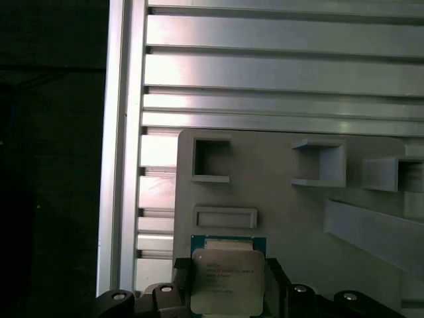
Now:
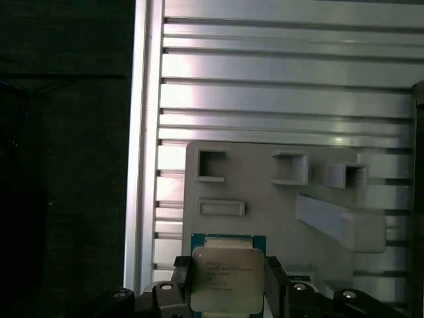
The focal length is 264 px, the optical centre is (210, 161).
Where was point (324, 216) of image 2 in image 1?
[379, 233]
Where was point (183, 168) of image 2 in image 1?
[174, 165]
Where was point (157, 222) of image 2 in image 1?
[140, 237]
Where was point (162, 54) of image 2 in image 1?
[147, 16]
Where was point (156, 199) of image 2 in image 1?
[138, 206]
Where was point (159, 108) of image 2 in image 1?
[144, 86]
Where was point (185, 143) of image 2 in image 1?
[177, 132]
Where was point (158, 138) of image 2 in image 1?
[141, 125]
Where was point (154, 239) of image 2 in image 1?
[135, 258]
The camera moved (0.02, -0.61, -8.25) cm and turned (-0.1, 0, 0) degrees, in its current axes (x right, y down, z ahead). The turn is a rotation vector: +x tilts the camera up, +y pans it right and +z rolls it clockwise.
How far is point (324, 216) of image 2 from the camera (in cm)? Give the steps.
In image 1: (379, 233)
Lens distortion: small
With the camera's turn undone = (379, 233) rotated by (0.1, 0, 0) degrees = (379, 233)
Shift in x = 379 - 324 = 55 px
Pixels from centre = 379 - 210 = 169 px
Depth = (focal length * move right - pixels from centre * move ahead) / shift = (264 * 0.02 - 169 * (-8.25)) / 55 = (5.28 - (-1394.25)) / 55 = 1399.53 / 55 = 25.4 cm
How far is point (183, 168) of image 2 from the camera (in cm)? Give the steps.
In image 1: (174, 165)
Lens distortion: small
With the camera's turn undone = (174, 165) rotated by (0.1, 0, 0) degrees = (174, 165)
Shift in x = 174 - 183 = -9 px, too small to triangulate
Depth by eye: about 33.8 cm
